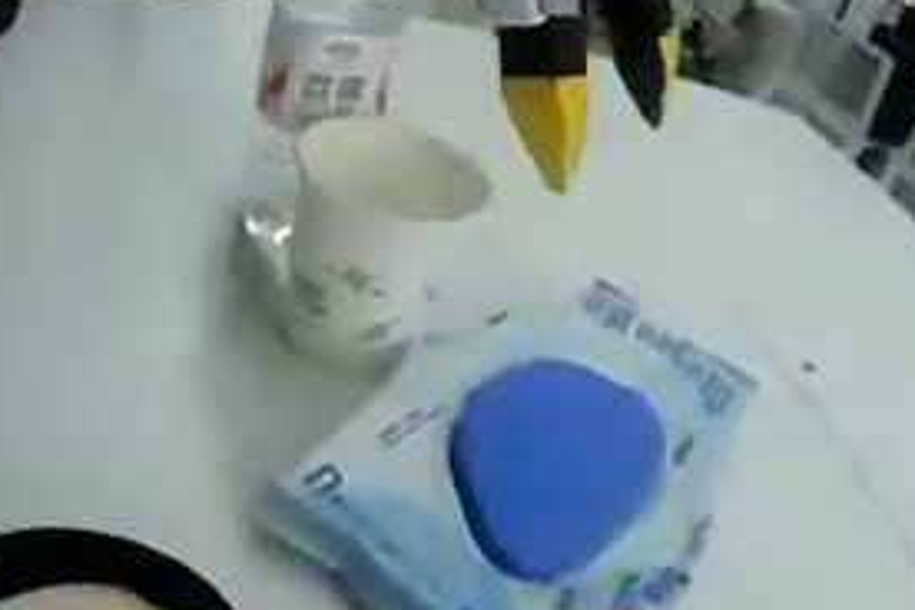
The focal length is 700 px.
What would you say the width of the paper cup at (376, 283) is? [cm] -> 5.7 cm.
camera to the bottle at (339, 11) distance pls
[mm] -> 255 mm.
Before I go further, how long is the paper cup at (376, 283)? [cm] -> 8.8 cm.
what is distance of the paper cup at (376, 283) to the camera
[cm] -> 24.0 cm.
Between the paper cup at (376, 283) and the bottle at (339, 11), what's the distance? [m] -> 0.109 m.
